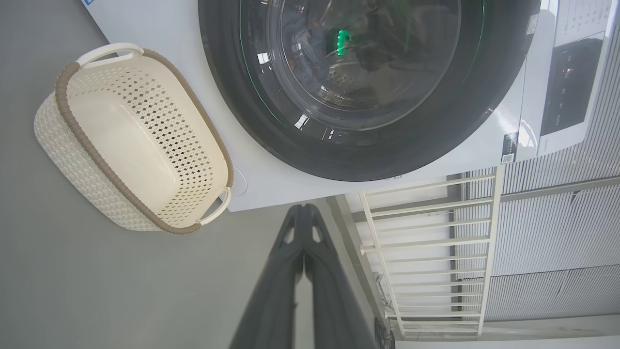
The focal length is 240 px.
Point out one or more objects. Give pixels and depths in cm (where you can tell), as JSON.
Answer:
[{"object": "white metal rack", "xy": [426, 245], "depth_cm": 176.7}, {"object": "basket", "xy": [130, 141], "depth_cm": 45.7}, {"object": "door", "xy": [363, 83]}]

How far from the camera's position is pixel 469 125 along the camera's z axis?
1.161 feet

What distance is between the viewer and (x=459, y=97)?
34.7cm

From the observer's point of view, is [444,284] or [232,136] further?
[444,284]

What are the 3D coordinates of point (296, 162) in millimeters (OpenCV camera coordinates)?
(-24, -14, 451)

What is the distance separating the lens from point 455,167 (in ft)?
1.46

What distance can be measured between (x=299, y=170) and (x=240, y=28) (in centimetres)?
25.9

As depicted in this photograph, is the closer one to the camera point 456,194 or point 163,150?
point 163,150

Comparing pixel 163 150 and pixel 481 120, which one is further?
pixel 163 150

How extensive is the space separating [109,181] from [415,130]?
17.73 inches

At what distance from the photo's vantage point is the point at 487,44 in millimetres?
301

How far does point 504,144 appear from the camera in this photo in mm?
406

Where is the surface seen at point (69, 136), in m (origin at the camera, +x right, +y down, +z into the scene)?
(-0.306, -0.043, 0.285)

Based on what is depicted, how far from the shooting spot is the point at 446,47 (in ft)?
1.11

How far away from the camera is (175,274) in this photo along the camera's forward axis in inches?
18.81

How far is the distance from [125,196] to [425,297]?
256.7 cm

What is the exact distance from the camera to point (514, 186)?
1.44 metres

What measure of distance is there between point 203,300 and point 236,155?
0.34 meters
